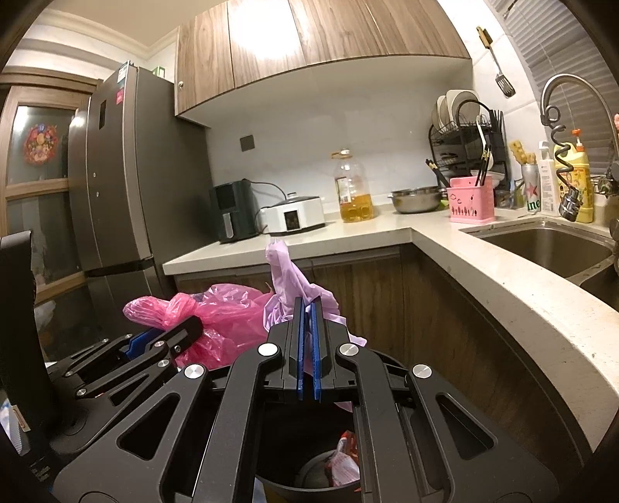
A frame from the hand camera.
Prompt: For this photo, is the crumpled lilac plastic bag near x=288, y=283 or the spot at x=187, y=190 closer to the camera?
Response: the crumpled lilac plastic bag near x=288, y=283

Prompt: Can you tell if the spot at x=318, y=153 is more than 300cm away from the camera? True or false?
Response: false

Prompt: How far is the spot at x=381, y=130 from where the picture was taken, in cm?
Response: 113.2cm

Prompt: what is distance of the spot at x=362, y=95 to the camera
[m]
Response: 1.102m

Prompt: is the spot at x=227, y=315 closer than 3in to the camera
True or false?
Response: false

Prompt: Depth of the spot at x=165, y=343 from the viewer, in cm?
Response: 10.8cm

